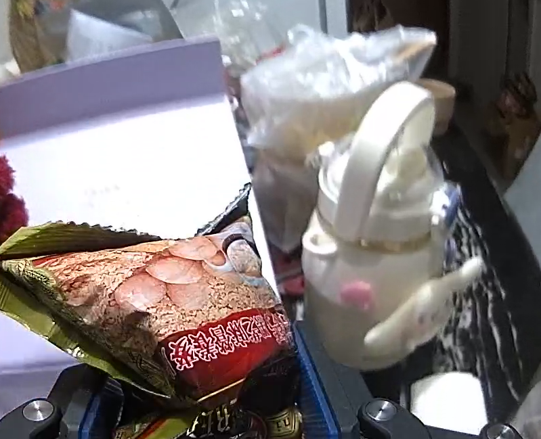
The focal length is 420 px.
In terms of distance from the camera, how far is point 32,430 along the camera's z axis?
0.205 feet

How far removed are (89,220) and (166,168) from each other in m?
0.073

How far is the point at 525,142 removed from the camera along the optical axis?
1.827m

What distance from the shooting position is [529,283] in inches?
13.96

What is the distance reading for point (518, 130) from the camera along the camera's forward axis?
5.967ft

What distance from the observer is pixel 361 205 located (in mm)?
210

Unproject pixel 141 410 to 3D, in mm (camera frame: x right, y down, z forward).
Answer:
(-28, 43, 83)

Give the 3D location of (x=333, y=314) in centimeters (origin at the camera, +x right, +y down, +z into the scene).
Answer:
(4.1, 6.0, 25.9)

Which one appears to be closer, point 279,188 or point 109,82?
point 109,82

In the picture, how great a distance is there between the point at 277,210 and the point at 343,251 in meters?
0.164

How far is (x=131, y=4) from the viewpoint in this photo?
0.419m

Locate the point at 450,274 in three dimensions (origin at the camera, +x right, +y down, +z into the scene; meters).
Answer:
(0.113, 0.033, 0.242)

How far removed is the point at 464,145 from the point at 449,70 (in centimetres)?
322.1

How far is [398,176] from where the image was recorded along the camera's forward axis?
0.218 m

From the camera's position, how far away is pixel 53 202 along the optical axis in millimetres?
295

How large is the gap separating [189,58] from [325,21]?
58.2 centimetres

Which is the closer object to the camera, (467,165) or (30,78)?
(30,78)

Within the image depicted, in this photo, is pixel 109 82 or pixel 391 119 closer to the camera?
pixel 391 119

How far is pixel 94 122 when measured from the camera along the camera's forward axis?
33.9 cm

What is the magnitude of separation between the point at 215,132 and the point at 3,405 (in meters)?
0.275

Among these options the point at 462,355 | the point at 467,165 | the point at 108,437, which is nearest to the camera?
the point at 108,437

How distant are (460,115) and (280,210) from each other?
2.769m

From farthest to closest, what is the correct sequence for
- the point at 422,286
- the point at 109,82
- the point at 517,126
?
the point at 517,126 → the point at 109,82 → the point at 422,286
